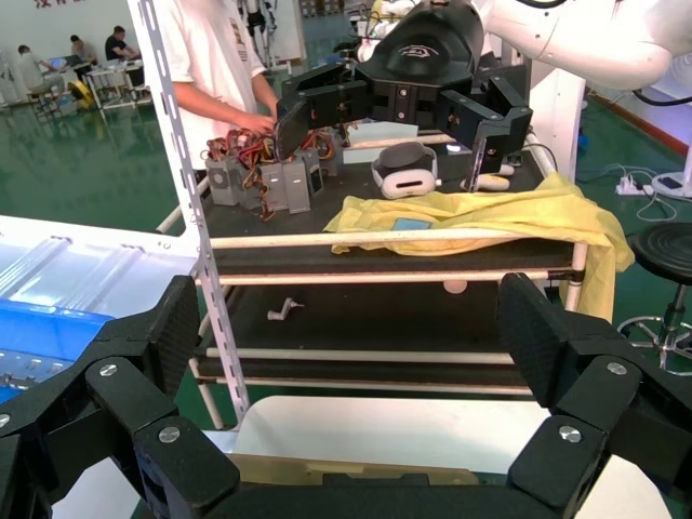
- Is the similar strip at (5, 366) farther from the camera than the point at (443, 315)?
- No
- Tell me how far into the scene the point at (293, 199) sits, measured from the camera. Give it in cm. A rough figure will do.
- The camera is separated from the point at (293, 199) by 145 centimetres.
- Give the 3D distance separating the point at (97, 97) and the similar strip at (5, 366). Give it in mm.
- Measured in 3D, the distance from the point at (97, 97) to the similar strip at (5, 366) is 5926 millimetres.
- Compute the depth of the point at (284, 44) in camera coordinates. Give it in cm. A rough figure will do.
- From the lens, the point at (284, 44) is about 523 centimetres away.
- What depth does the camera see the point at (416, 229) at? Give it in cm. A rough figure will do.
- The distance from the camera to the point at (416, 229) is 118 centimetres.
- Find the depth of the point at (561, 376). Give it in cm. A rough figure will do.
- The camera sees the point at (561, 376) at a depth of 13 centimetres.
